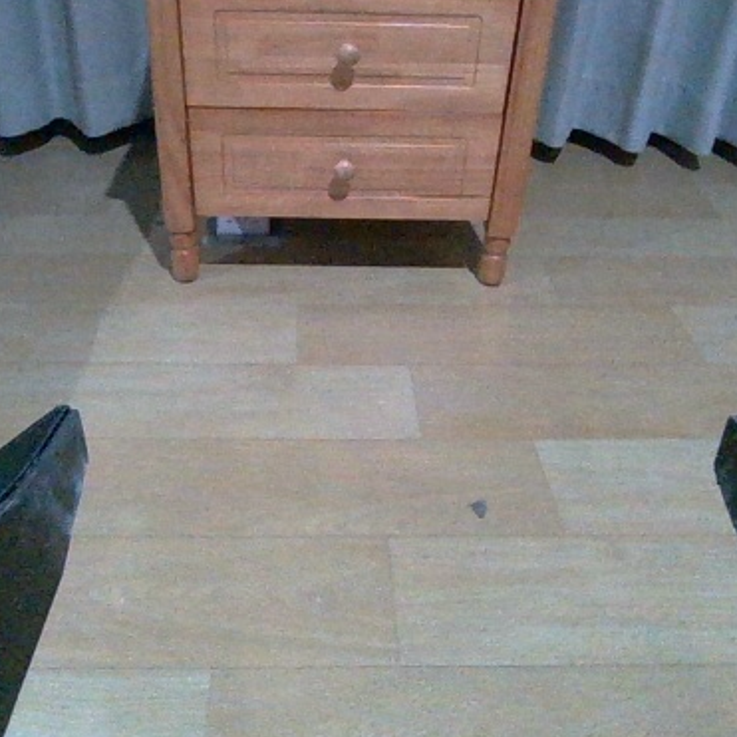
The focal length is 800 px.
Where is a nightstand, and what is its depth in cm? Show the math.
Position in the image: (352, 10)
Opposite edges: (151, 67), (542, 72)
Apparent size = √((542 - 151)² + (72 - 67)²) = 391 px
True size ≈ 43.7 cm
Depth = focal length · true size / apparent size = 800 · 43.7 / 391 = 89.4 cm
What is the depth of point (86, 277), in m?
1.084
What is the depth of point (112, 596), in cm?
65.2
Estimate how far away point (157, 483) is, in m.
0.763
